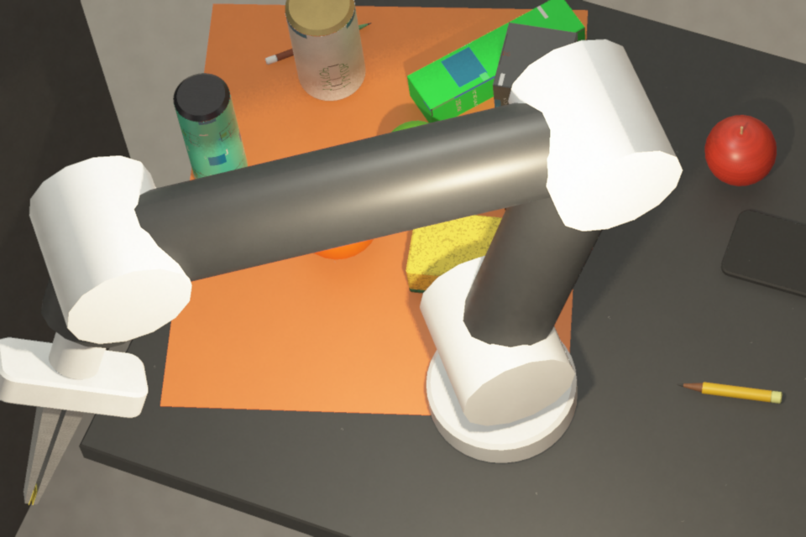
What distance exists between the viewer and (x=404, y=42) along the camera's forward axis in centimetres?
273.9

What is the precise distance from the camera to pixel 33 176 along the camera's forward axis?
10.489ft

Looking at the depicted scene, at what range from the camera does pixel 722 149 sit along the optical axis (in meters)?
2.587

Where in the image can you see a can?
(209, 125)

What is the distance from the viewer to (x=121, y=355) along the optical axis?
7.681 ft

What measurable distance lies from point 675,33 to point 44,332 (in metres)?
1.007

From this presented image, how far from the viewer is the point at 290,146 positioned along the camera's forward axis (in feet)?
8.828

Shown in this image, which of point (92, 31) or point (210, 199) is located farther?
point (92, 31)

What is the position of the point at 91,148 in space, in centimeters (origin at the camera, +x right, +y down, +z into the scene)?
(-37.3, -14.4, 334.2)

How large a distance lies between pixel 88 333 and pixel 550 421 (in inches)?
18.47

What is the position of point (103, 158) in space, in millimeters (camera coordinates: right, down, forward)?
(-240, -88, 2232)

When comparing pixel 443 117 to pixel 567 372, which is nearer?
pixel 567 372

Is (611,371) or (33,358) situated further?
(611,371)

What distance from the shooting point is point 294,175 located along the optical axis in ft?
7.210

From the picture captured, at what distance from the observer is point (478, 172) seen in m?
2.178

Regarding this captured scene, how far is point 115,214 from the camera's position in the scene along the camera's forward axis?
2.202m

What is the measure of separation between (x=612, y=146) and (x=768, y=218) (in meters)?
0.495

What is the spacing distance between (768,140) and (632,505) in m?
0.374
